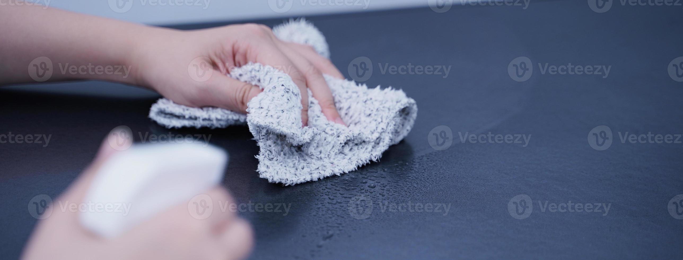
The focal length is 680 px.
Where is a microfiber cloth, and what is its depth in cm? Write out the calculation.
Pixel: (285, 117)
Opposite edges: (152, 107), (412, 126)
Size in pixels = √((412 - 152)² + (126 - 107)²) = 261 px
Real size ≈ 19.0 cm
Depth = focal length × real size / size in pixels = 680 × 19.0 / 261 = 49.5 cm
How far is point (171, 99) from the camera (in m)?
0.548
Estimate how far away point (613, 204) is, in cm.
44.2
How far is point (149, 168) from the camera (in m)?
0.487
